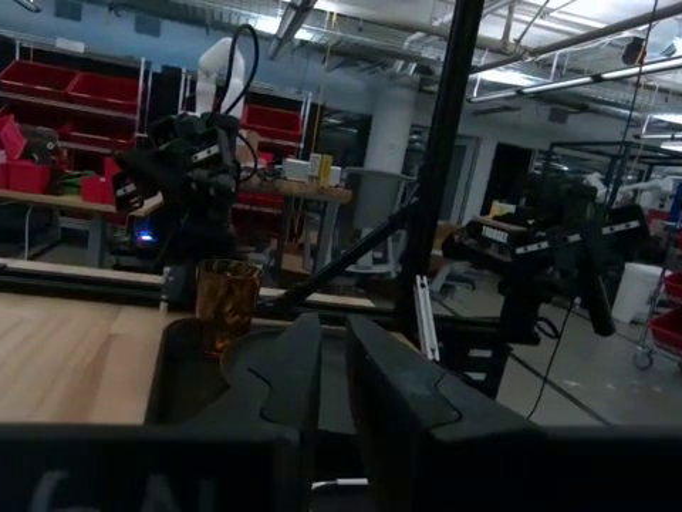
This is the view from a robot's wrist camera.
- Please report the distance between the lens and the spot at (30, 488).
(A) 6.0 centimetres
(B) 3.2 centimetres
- B
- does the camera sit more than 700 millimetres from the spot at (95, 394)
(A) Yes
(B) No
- B
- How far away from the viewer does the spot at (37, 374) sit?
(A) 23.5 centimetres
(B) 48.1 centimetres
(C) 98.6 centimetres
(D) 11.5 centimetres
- B
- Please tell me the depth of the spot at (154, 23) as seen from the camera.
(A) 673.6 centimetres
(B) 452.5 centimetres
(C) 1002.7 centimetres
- B
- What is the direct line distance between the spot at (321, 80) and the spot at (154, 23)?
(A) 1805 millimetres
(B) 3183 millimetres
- A
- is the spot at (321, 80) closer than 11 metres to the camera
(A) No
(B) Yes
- B
